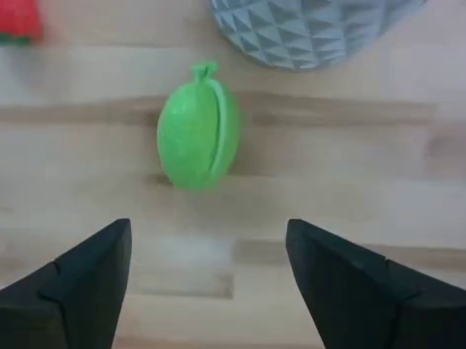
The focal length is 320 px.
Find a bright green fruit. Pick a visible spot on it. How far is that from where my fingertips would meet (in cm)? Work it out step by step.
Where the fingertips would meet: pixel (218, 233), depth ≈ 10.9 cm
Bright green fruit: pixel (199, 138), depth ≈ 18.4 cm
Forward = object depth − fingertip depth = 18.4 − 10.9 = 7.5 cm
Right of the fingertips ≈ -0.4 cm
Down from the fingertips ≈ -4.1 cm
Total distance = √(forward² + right² + down²) = √(7.5² + (-0.4)² + (-4.1)²) = 8.6 cm
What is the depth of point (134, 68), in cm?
23.3
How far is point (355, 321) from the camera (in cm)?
7.2
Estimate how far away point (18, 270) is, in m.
0.242
